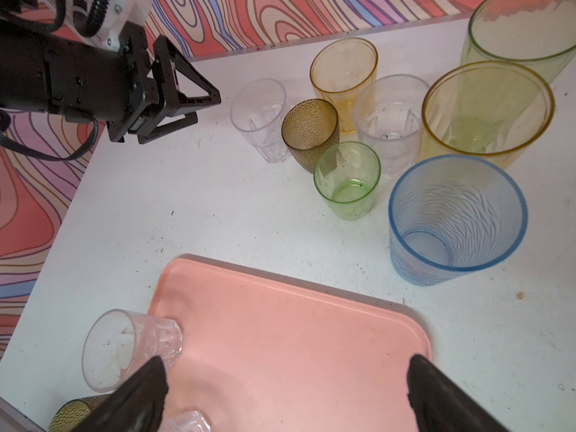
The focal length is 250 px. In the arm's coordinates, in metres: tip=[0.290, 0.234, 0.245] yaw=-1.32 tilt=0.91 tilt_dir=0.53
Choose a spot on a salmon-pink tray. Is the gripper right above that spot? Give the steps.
Salmon-pink tray: pixel (290, 368)
Where the gripper would land: (346, 347)
Gap right in the picture ~ -0.069 m
Gap up in the picture ~ -0.022 m
Picture right, in the arm's axes = (cos(yaw), sin(yaw)) = (cos(-1.32), sin(-1.32)) = (0.248, -0.969)
Picture up, in the arm's axes = (-sin(yaw), cos(yaw)) = (0.969, 0.248)
Move = gap right * picture right + gap up * picture up = -0.069 * (0.248, -0.969) + (-0.022) * (0.969, 0.248) = (-0.038, 0.061) m
Target = tip + move = (0.290, 0.234) + (-0.038, 0.061) = (0.252, 0.295) m
Distance to move = sqrt((-0.038)**2 + 0.061**2) = 0.072 m
Lined up (within 0.02 m)? 0.072 >= 0.02, so no
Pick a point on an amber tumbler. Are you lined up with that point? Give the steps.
Amber tumbler: pixel (310, 126)
Where the gripper would land: (346, 347)
Gap right in the picture ~ -0.018 m
Gap up in the picture ~ 0.272 m
Picture right, in the arm's axes = (cos(yaw), sin(yaw)) = (cos(-1.32), sin(-1.32)) = (0.248, -0.969)
Picture up, in the arm's axes = (-sin(yaw), cos(yaw)) = (0.969, 0.248)
Move = gap right * picture right + gap up * picture up = -0.018 * (0.248, -0.969) + 0.272 * (0.969, 0.248) = (0.259, 0.085) m
Target = tip + move = (0.290, 0.234) + (0.259, 0.085) = (0.549, 0.319) m
Distance to move = sqrt(0.259**2 + 0.085**2) = 0.273 m
Lined up (within 0.02 m)? 0.273 >= 0.02, so no
